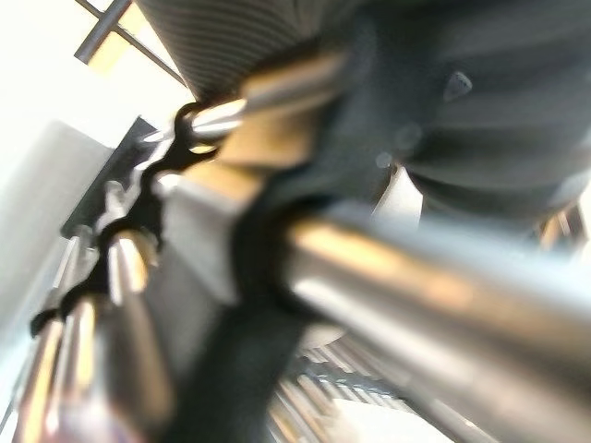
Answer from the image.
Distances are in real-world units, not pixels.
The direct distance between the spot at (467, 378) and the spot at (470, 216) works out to 60 millimeters.
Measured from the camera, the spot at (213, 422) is 47 millimeters away.
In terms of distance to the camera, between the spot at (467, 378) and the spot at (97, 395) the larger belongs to the spot at (97, 395).
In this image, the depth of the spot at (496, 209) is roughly 72 millimeters.
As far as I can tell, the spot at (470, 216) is 79 millimeters from the camera.
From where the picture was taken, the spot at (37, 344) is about 72 millimeters away.
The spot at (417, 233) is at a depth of 40 millimeters.
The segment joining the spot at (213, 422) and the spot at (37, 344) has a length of 58 millimeters.
